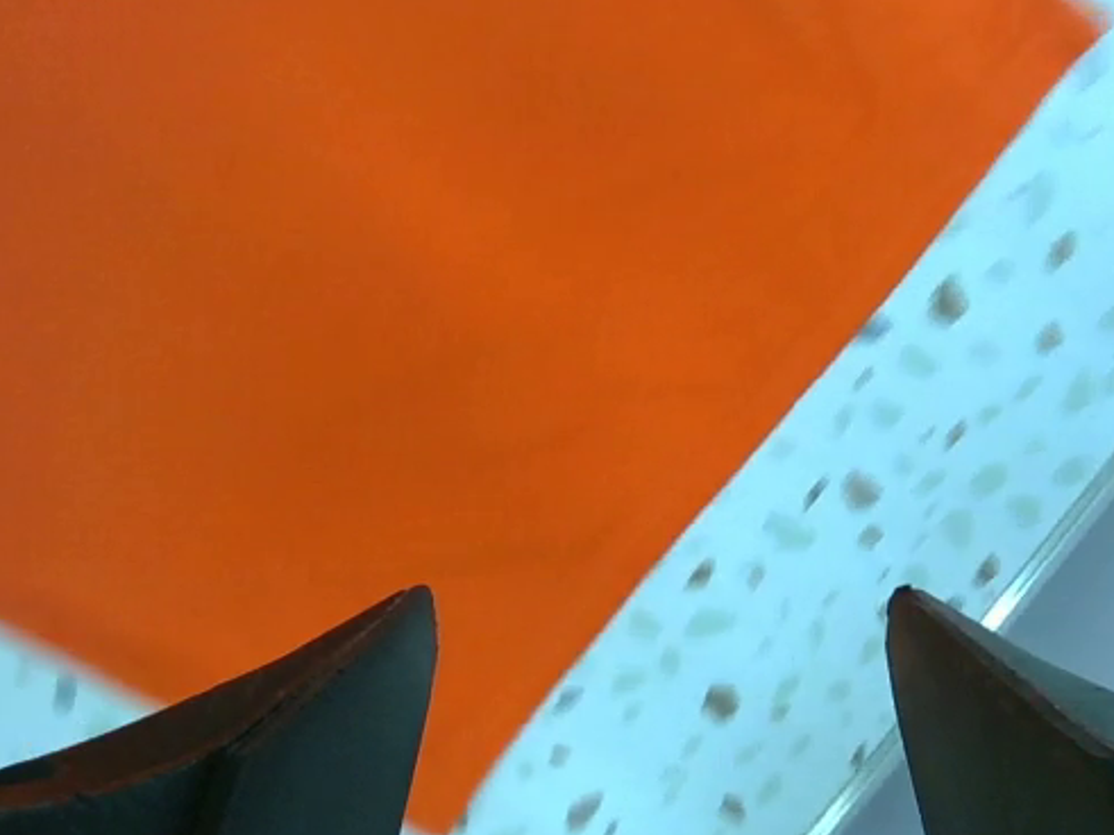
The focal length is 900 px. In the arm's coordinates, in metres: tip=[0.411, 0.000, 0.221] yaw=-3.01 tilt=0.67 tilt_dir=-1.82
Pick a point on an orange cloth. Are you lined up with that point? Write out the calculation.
Orange cloth: at (359, 271)
Where the gripper would land if it went straight down: (512, 412)
Gap right in the image ≈ -0.051 m
Gap up in the image ≈ 0.053 m
Image right, in the arm's axes = (cos(yaw), sin(yaw)) = (cos(-3.01), sin(-3.01)) = (-0.991, -0.131)
Image up, in the arm's axes = (-sin(yaw), cos(yaw)) = (0.131, -0.991)
Move = gap right × image right + gap up × image up = -0.051 × (-0.991, -0.131) + 0.053 × (0.131, -0.991) = (0.057, -0.046) m
Target = tip + move = (0.411, 0.000) + (0.057, -0.046) = (0.468, -0.046) m
Distance to move = √(0.057² + (-0.046)²) = 0.073 m
Lined up (within 0.02 m)? 0.073 ≥ 0.02, so no
